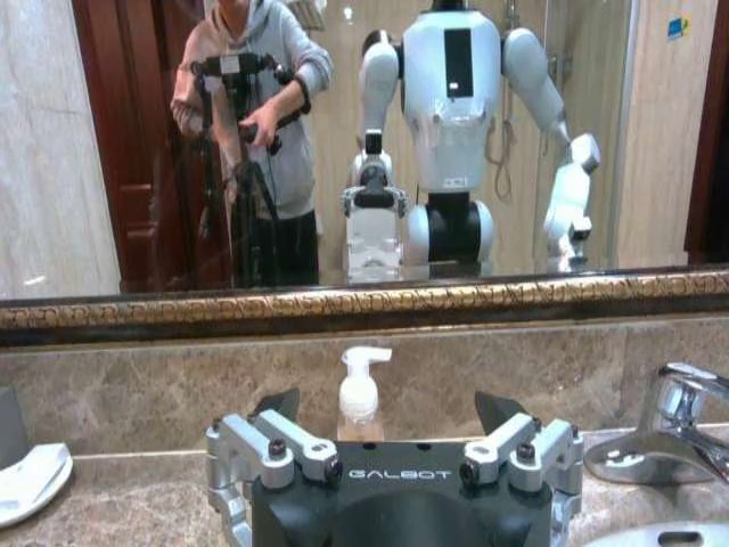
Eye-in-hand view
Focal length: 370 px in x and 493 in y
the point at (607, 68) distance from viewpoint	71.2 in
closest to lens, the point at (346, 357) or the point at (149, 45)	the point at (346, 357)
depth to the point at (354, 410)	13.7 in
